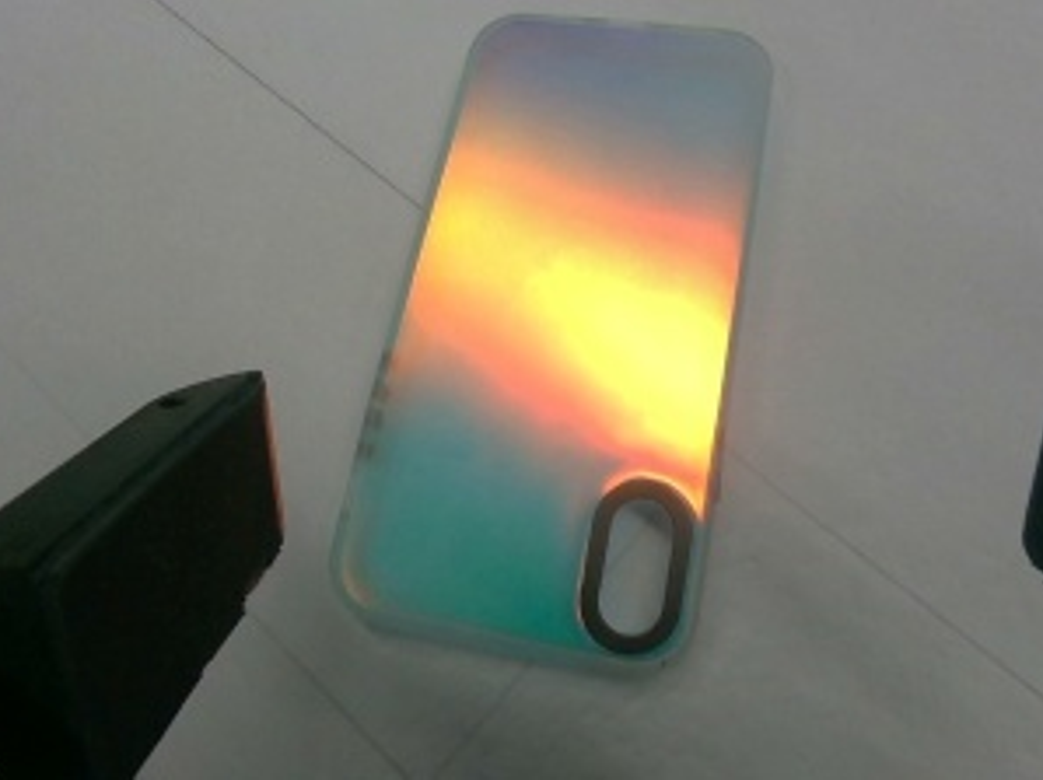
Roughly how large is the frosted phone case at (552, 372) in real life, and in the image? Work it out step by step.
Real size ≈ 15.4 cm
Opposite edges: (501, 649), (616, 27)
Size in the image = √((616 − 501)² + (649 − 27)²) = 633 px
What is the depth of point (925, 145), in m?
0.18
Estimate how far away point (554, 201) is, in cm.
18.3
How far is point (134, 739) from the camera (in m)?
0.07
